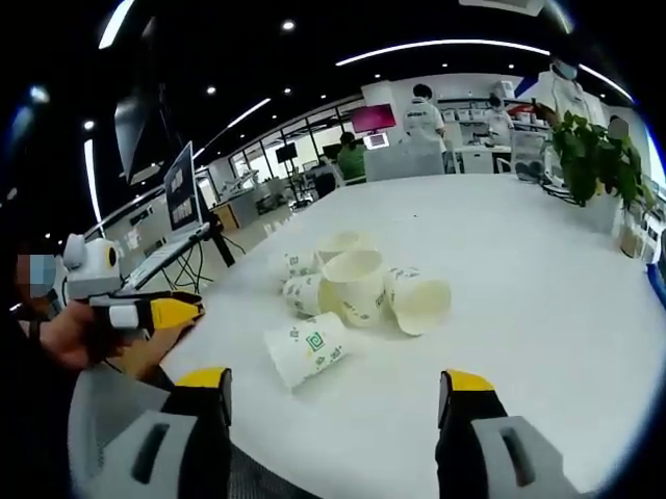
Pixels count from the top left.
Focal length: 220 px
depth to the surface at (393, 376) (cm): 20.4
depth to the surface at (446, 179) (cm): 84.8
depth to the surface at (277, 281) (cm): 46.3
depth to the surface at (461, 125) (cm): 271.5
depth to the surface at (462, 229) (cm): 42.5
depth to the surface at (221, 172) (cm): 504.6
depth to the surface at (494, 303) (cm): 23.4
